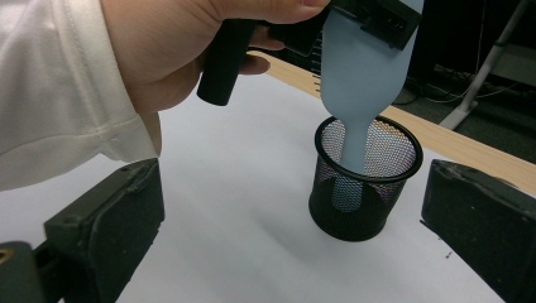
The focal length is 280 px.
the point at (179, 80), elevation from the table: 174 millimetres
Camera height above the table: 255 millimetres
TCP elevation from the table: 173 millimetres
